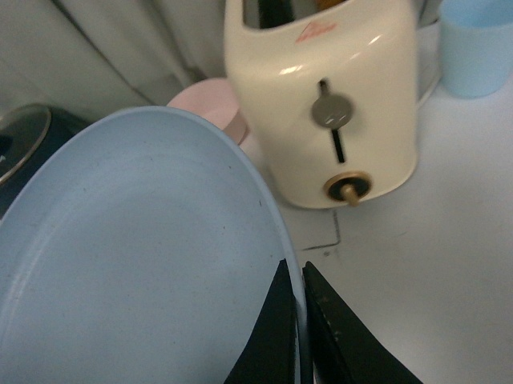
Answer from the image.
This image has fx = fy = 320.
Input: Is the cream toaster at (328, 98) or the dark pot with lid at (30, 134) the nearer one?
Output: the cream toaster
